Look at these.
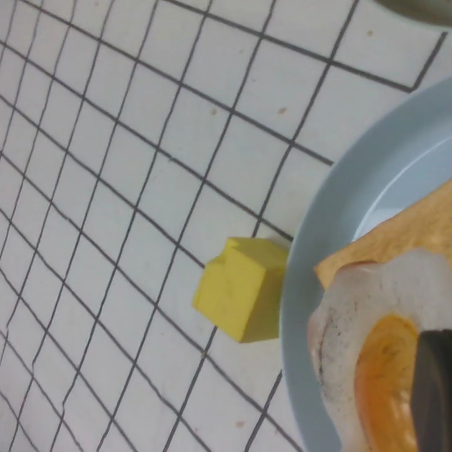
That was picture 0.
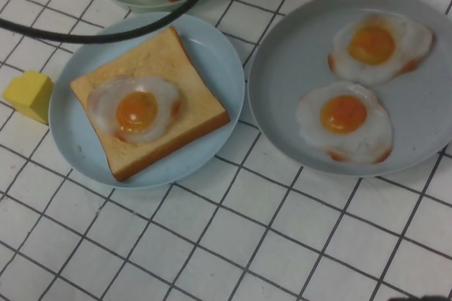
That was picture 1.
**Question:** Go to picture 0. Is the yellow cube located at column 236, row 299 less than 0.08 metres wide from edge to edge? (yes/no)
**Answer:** Yes

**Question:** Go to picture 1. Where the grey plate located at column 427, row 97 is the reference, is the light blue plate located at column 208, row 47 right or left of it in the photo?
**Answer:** left

